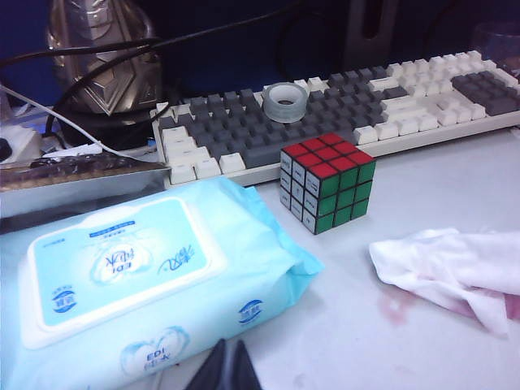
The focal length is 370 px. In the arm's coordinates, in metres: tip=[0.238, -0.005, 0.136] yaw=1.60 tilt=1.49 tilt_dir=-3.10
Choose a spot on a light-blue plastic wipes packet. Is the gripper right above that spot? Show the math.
Light-blue plastic wipes packet: pixel (139, 280)
Spot straight below the gripper: below the picture
Gap right in the picture: about -0.066 m
Gap up in the picture: about 0.085 m
Picture right, in the arm's axes = (cos(yaw), sin(yaw)) = (cos(1.60), sin(1.60)) = (-0.029, 1.000)
Picture up, in the arm's axes = (-sin(yaw), cos(yaw)) = (-1.000, -0.029)
Move = gap right * picture right + gap up * picture up = -0.066 * (-0.029, 1.000) + 0.085 * (-1.000, -0.029) = (-0.083, -0.068) m
Goal = tip + move = (0.238, -0.005) + (-0.083, -0.068) = (0.155, -0.073) m
Distance to move = sqrt((-0.083)^2 + (-0.068)^2) = 0.107 m
Lined up (within 0.02 m)? 0.107 >= 0.02, so no
